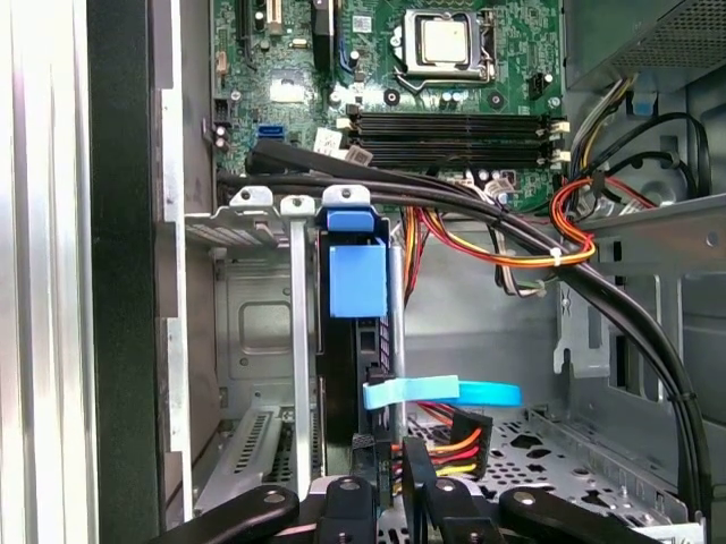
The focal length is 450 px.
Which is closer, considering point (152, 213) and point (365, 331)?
point (152, 213)

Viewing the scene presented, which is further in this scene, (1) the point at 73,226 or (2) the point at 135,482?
(1) the point at 73,226

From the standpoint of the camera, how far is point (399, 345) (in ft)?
0.578

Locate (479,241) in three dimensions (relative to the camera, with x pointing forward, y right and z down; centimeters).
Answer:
(33.4, 8.6, -2.7)

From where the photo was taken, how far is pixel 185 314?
0.153 metres

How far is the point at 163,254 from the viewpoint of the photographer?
14.8 centimetres

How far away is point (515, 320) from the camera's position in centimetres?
33.8

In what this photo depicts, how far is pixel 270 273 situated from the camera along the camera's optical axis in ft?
1.037

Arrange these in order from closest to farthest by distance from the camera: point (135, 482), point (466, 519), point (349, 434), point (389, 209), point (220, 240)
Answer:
point (466, 519) < point (135, 482) < point (349, 434) < point (220, 240) < point (389, 209)

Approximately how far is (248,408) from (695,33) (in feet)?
1.199

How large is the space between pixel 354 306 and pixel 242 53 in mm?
226

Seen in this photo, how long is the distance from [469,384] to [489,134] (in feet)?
0.694

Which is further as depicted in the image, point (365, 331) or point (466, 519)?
point (365, 331)

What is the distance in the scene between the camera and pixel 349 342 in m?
0.169

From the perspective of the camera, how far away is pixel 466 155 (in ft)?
1.018

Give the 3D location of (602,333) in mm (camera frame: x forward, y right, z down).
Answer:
(281, 151, 35)

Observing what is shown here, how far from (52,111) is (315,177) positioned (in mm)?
210

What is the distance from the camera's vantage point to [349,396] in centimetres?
16.9

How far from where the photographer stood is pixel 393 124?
0.305 metres

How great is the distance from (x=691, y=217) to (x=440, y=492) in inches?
7.76

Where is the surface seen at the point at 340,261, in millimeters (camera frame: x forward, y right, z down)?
(165, -8, -6)

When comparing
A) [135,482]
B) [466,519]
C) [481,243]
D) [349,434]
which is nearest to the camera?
[466,519]

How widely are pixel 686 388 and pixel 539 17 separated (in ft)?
0.889
